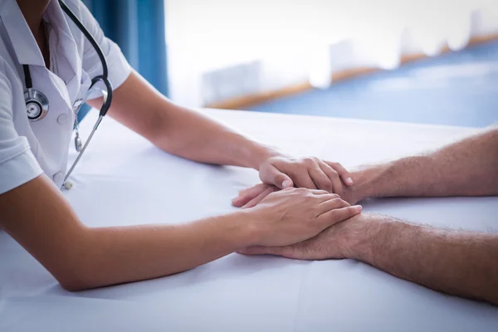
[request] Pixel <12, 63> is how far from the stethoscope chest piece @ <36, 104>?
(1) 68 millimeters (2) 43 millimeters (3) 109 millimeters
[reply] 1
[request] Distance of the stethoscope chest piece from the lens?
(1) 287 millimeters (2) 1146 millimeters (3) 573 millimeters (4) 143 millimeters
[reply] 2
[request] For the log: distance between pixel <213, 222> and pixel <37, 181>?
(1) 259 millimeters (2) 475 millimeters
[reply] 1
